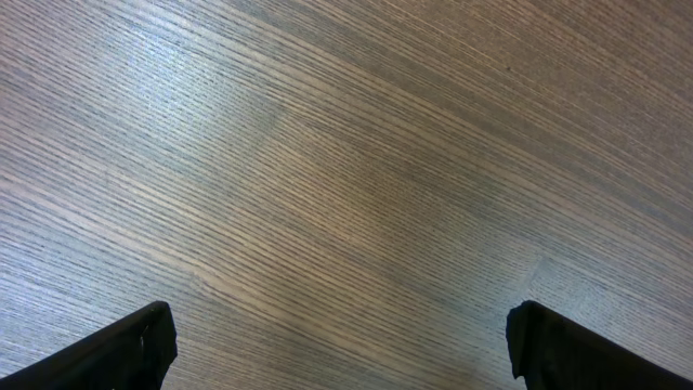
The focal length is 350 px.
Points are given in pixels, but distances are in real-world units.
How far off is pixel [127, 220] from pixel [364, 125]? 12.4cm
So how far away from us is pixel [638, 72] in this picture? 19.0cm
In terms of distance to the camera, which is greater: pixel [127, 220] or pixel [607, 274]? pixel [607, 274]
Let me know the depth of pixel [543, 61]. 18.3cm
